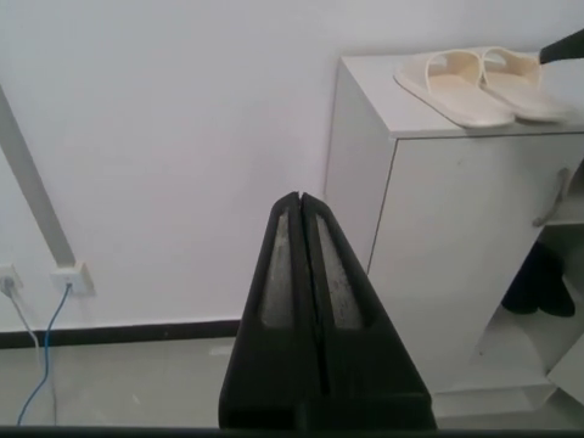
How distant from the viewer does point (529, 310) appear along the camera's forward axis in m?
0.652

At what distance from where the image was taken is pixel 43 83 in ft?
1.691

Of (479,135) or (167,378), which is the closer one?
(479,135)

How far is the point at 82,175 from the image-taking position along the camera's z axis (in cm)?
60.3

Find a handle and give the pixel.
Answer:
[562,191]

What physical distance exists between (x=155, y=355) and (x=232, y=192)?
433 mm

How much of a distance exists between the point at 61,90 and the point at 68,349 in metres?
0.581

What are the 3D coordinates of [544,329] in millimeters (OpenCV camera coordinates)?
(461, 202, 751)

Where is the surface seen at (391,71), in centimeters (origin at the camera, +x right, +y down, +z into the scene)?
(12.0, -18.1, 49.8)

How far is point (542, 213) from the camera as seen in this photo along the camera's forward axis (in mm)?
464

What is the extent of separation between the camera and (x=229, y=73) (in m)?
0.546

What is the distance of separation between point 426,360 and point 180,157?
0.509m

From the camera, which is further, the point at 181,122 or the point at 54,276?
the point at 54,276

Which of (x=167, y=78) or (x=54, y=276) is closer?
(x=167, y=78)

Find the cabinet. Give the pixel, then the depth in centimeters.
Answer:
(451, 243), 47.4 centimeters

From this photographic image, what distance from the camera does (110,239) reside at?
2.240 feet

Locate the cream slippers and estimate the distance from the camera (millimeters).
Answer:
(483, 84), 433 millimeters

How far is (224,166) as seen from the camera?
0.628 m

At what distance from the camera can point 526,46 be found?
0.596 m

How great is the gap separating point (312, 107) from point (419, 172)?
0.811 ft
